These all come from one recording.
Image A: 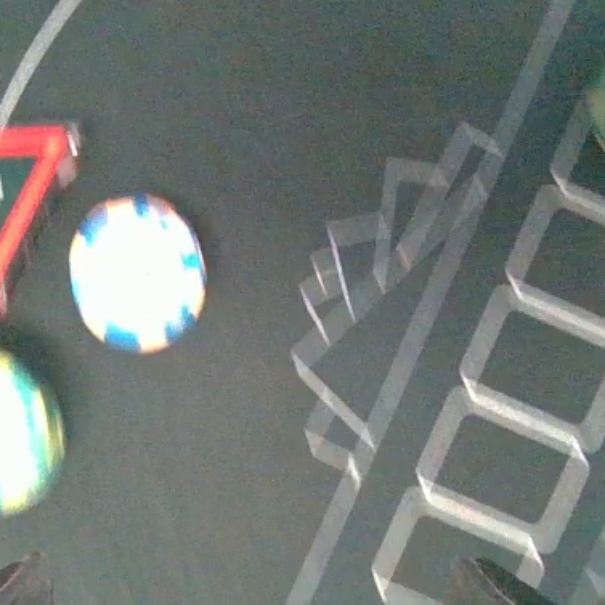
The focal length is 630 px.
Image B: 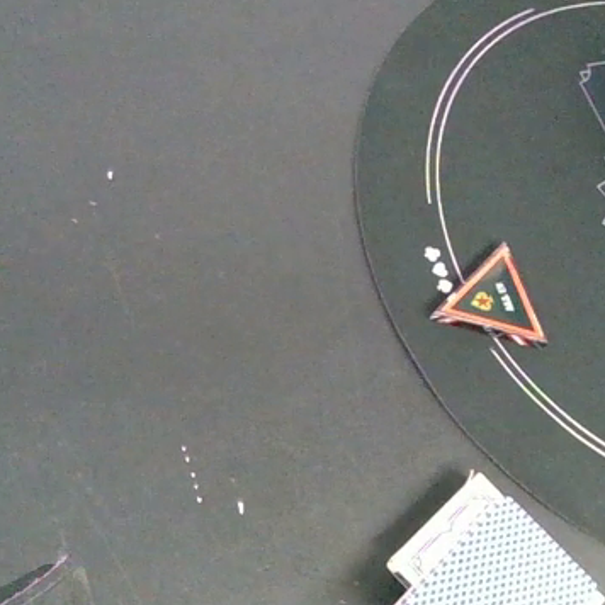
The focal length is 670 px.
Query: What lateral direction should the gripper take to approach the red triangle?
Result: right
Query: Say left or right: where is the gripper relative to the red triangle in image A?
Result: right
